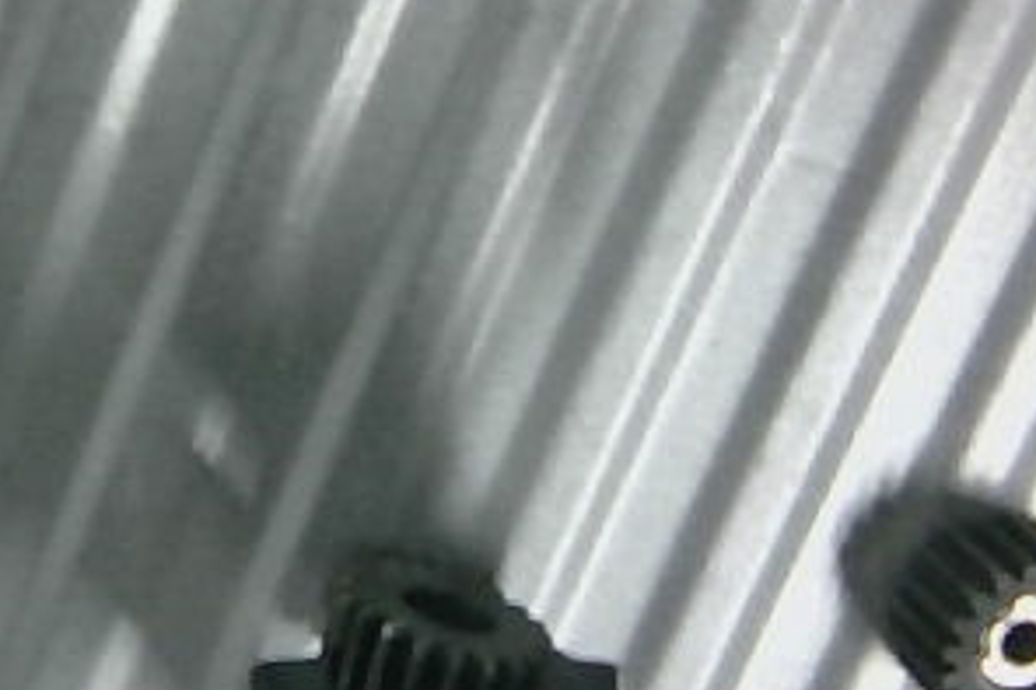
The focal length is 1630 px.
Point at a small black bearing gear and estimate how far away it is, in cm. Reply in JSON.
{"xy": [432, 660], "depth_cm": 14.7}
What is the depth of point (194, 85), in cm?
15.3
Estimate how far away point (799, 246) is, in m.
0.160
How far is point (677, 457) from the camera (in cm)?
16.3
